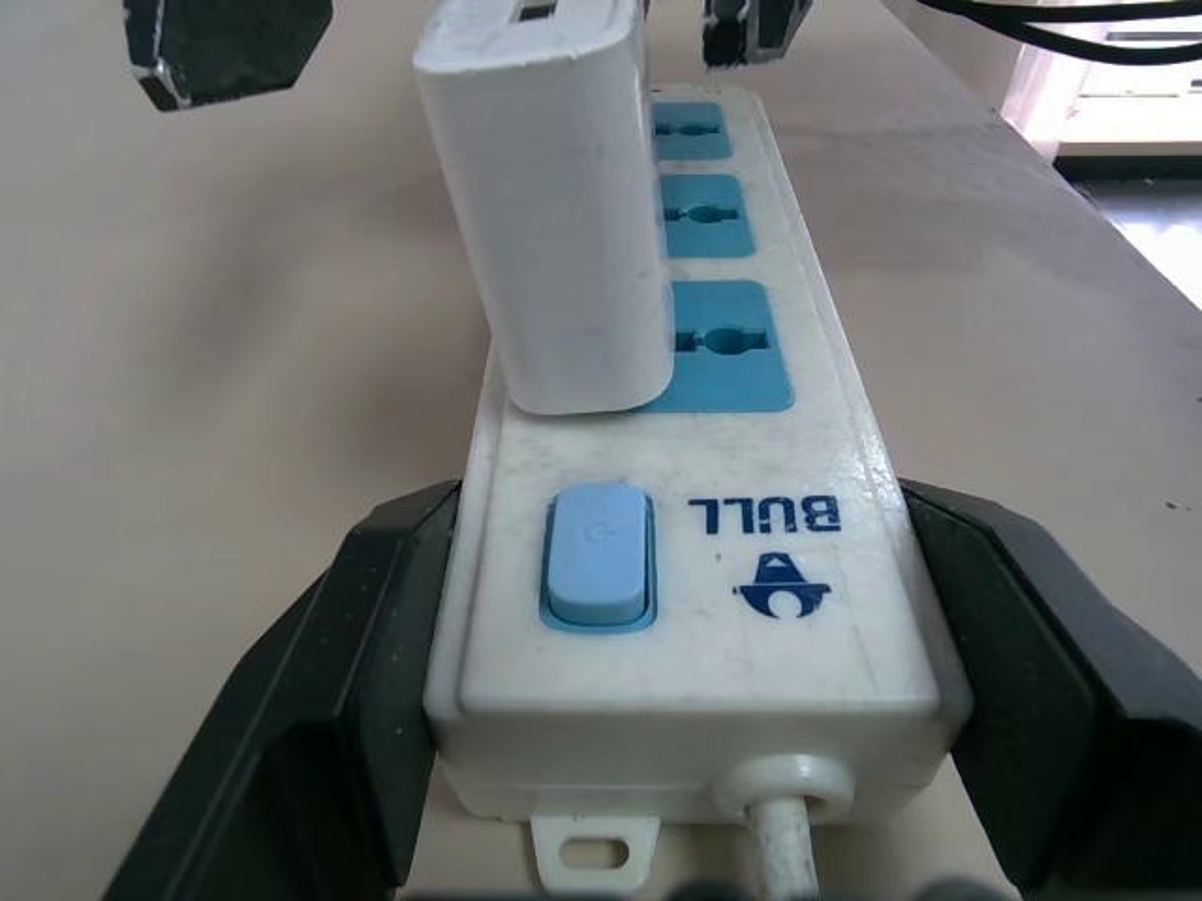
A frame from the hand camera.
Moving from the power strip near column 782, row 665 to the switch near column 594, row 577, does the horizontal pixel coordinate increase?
no
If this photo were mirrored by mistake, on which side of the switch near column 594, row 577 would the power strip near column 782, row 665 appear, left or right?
left
